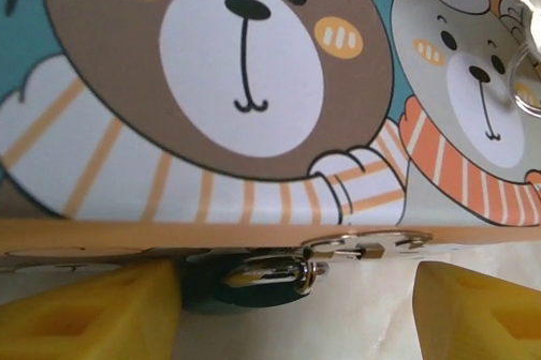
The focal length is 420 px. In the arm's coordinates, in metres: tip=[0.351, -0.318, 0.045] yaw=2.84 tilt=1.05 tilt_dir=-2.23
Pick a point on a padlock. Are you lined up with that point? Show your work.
Padlock: at (252, 280)
Where the gripper would land if lowered vertically: (297, 281)
Gap right in the image ≈ -0.011 m
Gap up in the image ≈ 0.000 m
Image right, in the arm's axes = (cos(yaw), sin(yaw)) = (cos(2.84), sin(2.84)) = (-0.955, 0.297)
Image up, in the arm's axes = (-sin(yaw), cos(yaw)) = (-0.297, -0.955)
Move = gap right × image right + gap up × image up = -0.011 × (-0.955, 0.297) + 0.000 × (-0.297, -0.955) = (0.011, -0.003) m
Goal = tip + move = (0.351, -0.318) + (0.011, -0.003) = (0.362, -0.321) m
Distance to move = √(0.011² + (-0.003)²) = 0.011 m
Lined up (within 0.02 m)? 0.011 < 0.02, so yes
